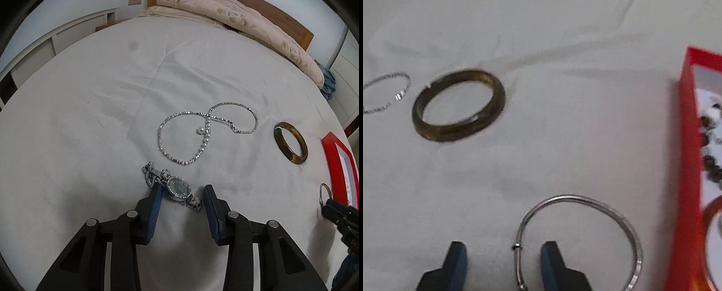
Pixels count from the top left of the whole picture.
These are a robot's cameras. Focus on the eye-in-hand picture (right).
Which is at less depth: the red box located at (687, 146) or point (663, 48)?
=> That's the red box located at (687, 146).
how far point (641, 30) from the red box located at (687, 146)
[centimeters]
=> My estimate is 17.0 centimeters.
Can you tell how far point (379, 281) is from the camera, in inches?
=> Roughly 4.6 inches.
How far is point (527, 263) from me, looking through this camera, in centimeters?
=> Approximately 12.4 centimeters.
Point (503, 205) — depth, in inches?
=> Point (503, 205) sits about 5.7 inches away.
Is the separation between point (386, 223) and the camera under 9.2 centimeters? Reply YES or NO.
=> NO
